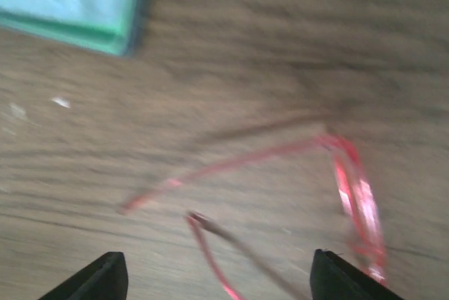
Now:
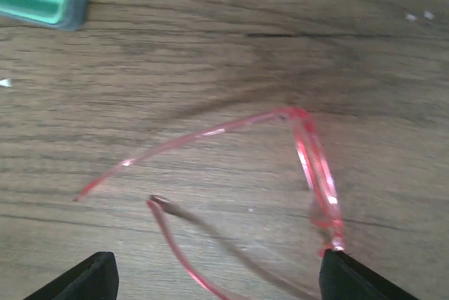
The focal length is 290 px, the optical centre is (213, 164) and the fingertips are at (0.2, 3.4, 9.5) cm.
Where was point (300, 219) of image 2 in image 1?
[337, 243]
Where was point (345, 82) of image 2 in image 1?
[387, 112]
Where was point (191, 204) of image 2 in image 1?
[229, 222]
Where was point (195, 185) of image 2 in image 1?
[234, 205]
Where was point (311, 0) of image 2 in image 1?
[355, 34]
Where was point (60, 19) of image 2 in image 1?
[114, 46]
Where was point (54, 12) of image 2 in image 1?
[110, 40]
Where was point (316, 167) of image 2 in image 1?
[354, 193]
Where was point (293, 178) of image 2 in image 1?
[331, 203]
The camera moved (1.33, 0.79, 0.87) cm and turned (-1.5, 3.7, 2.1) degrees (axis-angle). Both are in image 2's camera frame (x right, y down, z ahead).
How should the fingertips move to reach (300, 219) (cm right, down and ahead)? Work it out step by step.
Same point in image 1: (337, 243)
Lens distortion: small
Corrected for the turn = (337, 243) rotated by (1.5, -3.7, -2.1) degrees = (317, 229)
Shift in x = 317 - 300 = 17 px
Pixels from centre = 317 - 213 = 104 px
Depth = (focal length · move right - pixels from centre · move ahead) / shift = (290 · 1.33 - 104 · 0.87) / 17 = (385.7 - 90.48) / 17 = 295.22 / 17 = 17.4 cm
Right of the camera = (x - centre x) · depth / focal length = (300 - 213) · 17.4 / 290 = 5.2 cm
Down from the camera = (y - centre y) · depth / focal length = (219 - 164) · 17.4 / 290 = 3.3 cm
From the fingertips = (right, down, depth) - fingertips = (5.2, 3.3, 17.4) - (0.2, 3.4, 9.5) = (5.0, -0.1, 7.9) cm
Would the fingertips close on that exact spot? no
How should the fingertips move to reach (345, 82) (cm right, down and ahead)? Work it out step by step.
Same point in image 1: (387, 112)
Lens distortion: small
Corrected for the turn = (387, 112) rotated by (1.5, -3.7, -2.1) degrees = (361, 100)
Shift in y = 100 - 82 = 18 px
Pixels from centre = 100 - 164 = -64 px
Depth = (focal length · move down - pixels from centre · move ahead) / shift = (290 · 0.79 - (-64) · 0.87) / 18 = (229.1 - (-55.68)) / 18 = 284.78 / 18 = 15.8 cm
Right of the camera = (x - centre x) · depth / focal length = (345 - 213) · 15.8 / 290 = 7.2 cm
Down from the camera = (y - centre y) · depth / focal length = (82 - 164) · 15.8 / 290 = -4.5 cm
From the fingertips = (right, down, depth) - fingertips = (7.2, -4.5, 15.8) - (0.2, 3.4, 9.5) = (7.0, -7.9, 6.3) cm
Would the fingertips close on that exact spot? no
